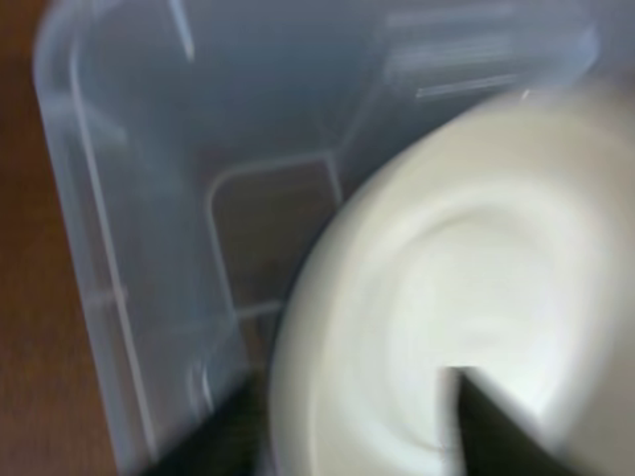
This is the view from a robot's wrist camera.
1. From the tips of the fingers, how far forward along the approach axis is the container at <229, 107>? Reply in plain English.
Along the tool axis, the container at <229, 107> sits beyond the tool tip by 17.6 cm.
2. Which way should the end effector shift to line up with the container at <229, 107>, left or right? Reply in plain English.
Relative to the gripper, the container at <229, 107> is on the left.
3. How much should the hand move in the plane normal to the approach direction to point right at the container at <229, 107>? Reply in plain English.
In the gripper's frame, pointing the fingers straight at the container at <229, 107> calls for a shift of 7.3 cm left and 3.3 cm up.
